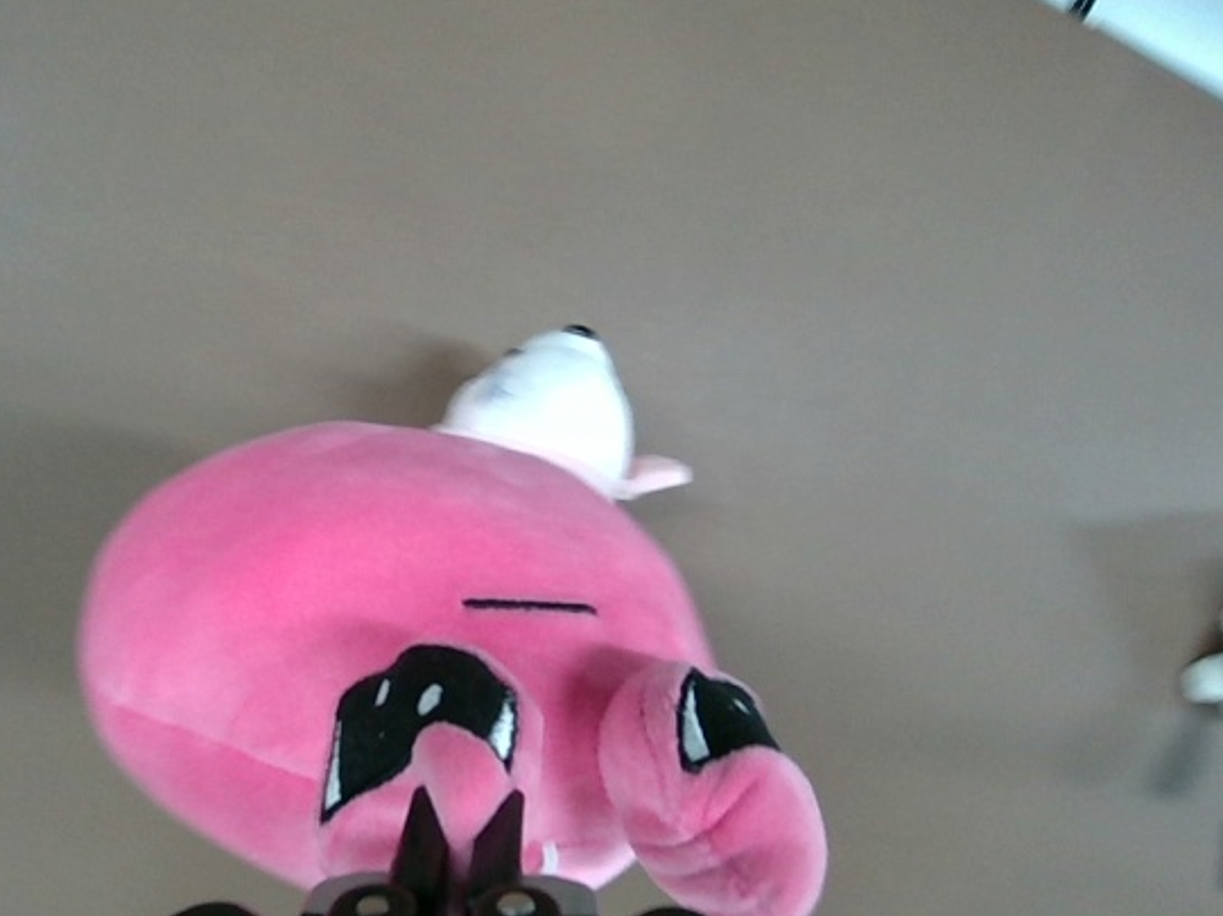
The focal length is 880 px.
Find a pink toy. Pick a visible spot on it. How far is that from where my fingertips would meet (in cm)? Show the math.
Where the fingertips would meet: at (465, 872), depth: about 16.4 cm
Pink toy: at (344, 616), depth: about 20.0 cm
Ahead = object depth - fingertip depth = 20.0 - 16.4 = 3.6 cm
Right of the fingertips: about -3.0 cm
Down from the fingertips: about -4.5 cm
Straight-line distance = sqrt(ahead^2 + right^2 + down^2) = sqrt(3.6^2 + (-3.0)^2 + (-4.5)^2) = 6.5 cm
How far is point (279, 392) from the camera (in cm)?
57.2
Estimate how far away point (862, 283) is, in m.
0.660
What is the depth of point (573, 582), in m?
0.207
